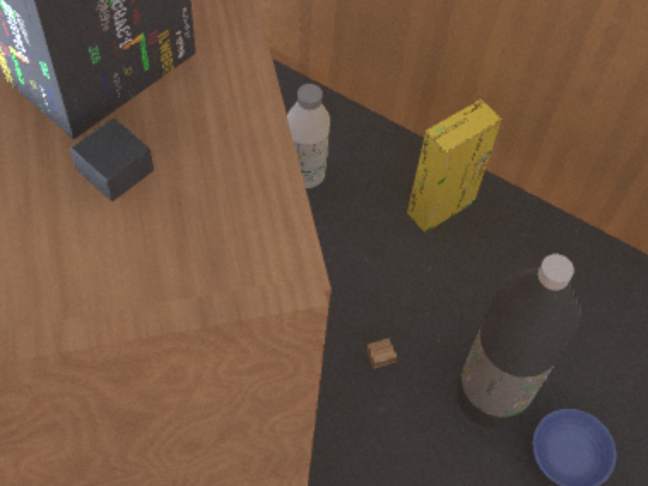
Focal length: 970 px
If I'm looking through this camera, how far away is the box seen at 452,165? Tell me briefly.
Estimated at 45.8 inches.
If you measured from the camera, would the surface at 515,403 or the surface at 4,245 be closer? Tell me briefly.
It looks like the surface at 4,245 is nearer.
Give an estimate of the distance between the bowl seen at 575,449 and the box seen at 452,165. Tell me briefly.
I get 14.4 inches.
Could you estimate how far the surface at 474,274 is from the camera? Tell me briefly.
I'd estimate 49.2 inches.
I'm wondering how far the surface at 433,190 is from the surface at 409,207. Tell me briefly.
That's roughly 3.4 inches.
Tell me the distance between the surface at 4,245 and the surface at 459,41. Tell me briefly.
Around 33.2 inches.
How far away from the viewer does the bowl seen at 575,449 sit? Tell me briefly.
Looks like 44.5 inches.
